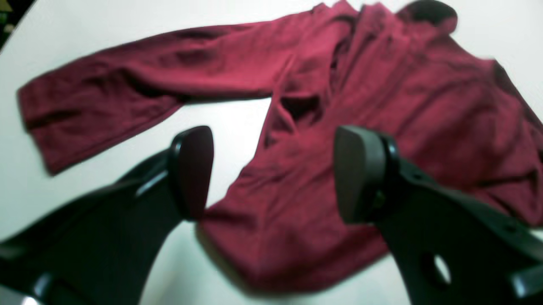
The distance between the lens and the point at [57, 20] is two hundred forty-five millimetres.
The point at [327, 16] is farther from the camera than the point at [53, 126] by forty-five millimetres.
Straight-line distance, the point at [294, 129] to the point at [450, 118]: one hundred twenty millimetres.
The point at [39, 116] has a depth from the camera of two hundred four millimetres.
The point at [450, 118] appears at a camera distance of one hundred seventy-five millimetres.
